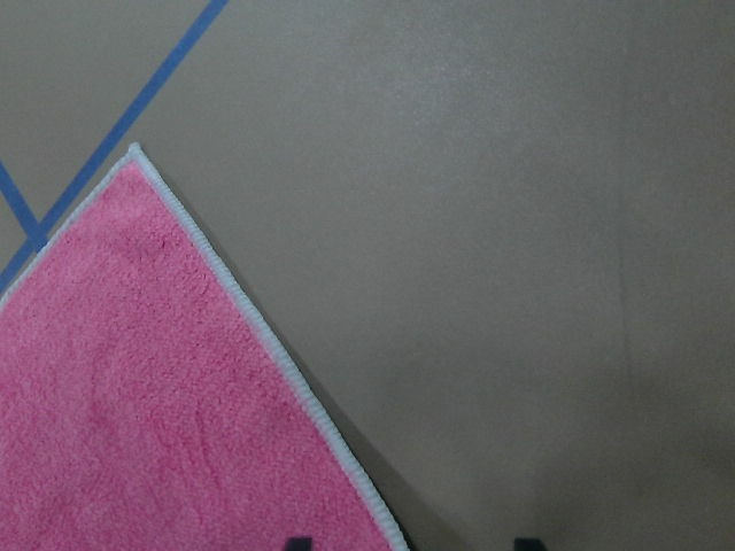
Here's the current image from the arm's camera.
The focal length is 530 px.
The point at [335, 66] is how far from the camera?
Approx. 22.2 centimeters
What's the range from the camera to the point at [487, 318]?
Approx. 17.6 centimeters
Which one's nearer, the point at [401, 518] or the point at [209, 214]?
The point at [401, 518]
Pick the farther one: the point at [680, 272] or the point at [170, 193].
The point at [170, 193]
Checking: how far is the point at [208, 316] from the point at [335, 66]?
Approx. 11.7 centimeters
